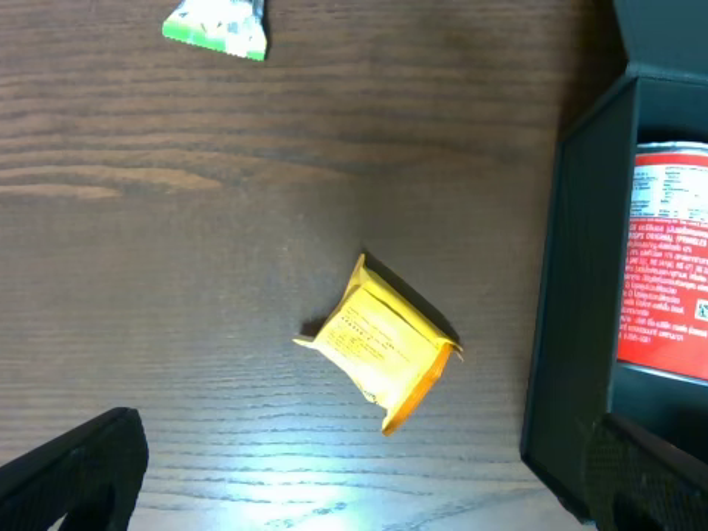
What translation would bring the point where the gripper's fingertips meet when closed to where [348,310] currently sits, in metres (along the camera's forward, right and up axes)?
(0.149, -0.003, 0.011)

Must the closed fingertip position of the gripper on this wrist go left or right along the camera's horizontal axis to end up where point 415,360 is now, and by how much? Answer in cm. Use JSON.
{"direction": "right", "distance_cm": 3.0}

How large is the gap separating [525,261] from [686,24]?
13.1cm

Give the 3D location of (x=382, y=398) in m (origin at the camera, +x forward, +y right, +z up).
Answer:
(0.241, 0.015, -0.067)

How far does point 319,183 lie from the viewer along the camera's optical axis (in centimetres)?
27.9

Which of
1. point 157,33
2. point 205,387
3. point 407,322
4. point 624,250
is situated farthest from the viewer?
point 157,33

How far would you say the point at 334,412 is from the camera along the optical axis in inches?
10.48

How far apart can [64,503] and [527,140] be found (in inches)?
10.70

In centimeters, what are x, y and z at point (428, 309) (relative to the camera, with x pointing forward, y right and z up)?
(26.9, 4.2, -2.4)

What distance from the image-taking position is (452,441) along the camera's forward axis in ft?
0.86

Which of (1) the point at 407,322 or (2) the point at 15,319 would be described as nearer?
(1) the point at 407,322

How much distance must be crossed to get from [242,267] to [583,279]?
0.18m

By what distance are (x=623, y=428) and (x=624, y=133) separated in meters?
0.16

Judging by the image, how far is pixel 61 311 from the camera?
27.9 cm

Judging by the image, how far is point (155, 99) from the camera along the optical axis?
0.29 meters

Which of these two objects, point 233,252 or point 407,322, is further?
point 233,252

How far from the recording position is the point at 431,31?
28.4 cm

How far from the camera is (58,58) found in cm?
29.4

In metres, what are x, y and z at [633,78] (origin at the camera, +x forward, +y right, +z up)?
(0.198, 0.118, 0.079)

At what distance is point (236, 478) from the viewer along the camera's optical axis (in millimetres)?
265

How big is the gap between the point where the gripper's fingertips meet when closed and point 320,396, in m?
0.18

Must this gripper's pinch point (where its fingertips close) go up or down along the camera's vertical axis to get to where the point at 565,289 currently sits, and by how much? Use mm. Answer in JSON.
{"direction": "up", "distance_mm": 22}

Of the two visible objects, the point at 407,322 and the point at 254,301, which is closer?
the point at 407,322

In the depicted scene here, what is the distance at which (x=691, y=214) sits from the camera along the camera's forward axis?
0.655ft

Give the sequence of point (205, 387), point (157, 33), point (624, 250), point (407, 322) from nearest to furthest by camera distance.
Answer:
1. point (624, 250)
2. point (407, 322)
3. point (205, 387)
4. point (157, 33)

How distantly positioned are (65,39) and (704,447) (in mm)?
439

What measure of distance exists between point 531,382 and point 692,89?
6.27 inches
